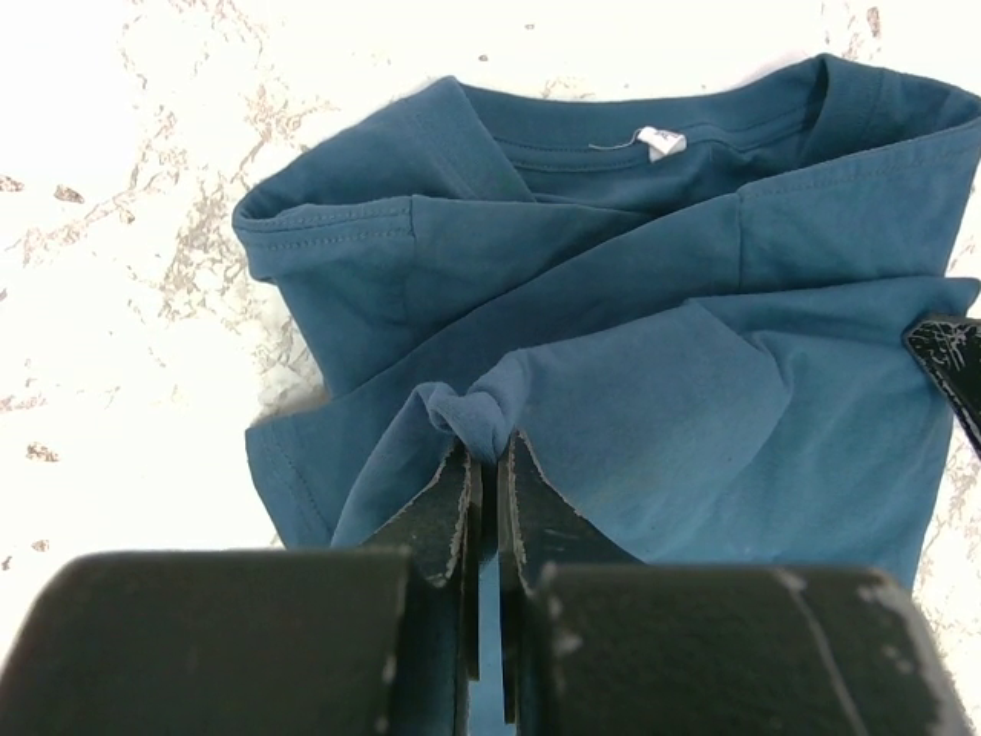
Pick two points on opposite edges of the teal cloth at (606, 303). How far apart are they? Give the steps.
Actual size ≈ 22.5 cm
Edges: (272, 283), (911, 323)
Size in pixels = √((911 - 272)² + (323 - 283)²) = 640 px
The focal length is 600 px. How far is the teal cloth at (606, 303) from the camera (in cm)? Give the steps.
Depth = focal length · actual size / size in pixels = 600 · 22.5 / 640 = 21.1 cm
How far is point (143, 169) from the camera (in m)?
0.21
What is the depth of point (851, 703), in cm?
2.9
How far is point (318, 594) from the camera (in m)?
0.03
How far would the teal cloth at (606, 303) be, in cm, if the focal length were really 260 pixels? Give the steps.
Depth = focal length · actual size / size in pixels = 260 · 22.5 / 640 = 9.1 cm
